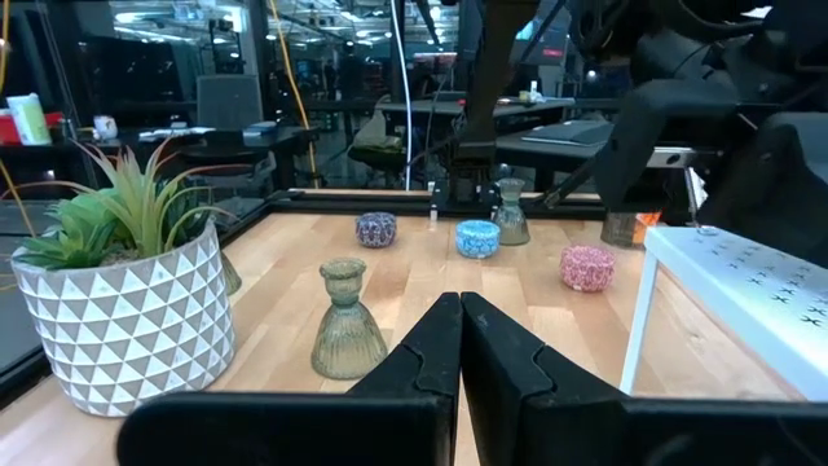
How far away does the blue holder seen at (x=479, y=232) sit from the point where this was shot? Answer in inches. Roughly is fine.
23 in
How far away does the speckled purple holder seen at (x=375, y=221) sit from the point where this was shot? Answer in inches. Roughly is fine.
25 in
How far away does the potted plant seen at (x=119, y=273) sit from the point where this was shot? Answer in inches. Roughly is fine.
11 in
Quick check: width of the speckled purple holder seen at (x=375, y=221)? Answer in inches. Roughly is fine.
2 in
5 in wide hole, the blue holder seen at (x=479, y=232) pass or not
yes
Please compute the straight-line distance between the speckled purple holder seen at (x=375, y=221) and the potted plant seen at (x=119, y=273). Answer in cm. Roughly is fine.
38 cm
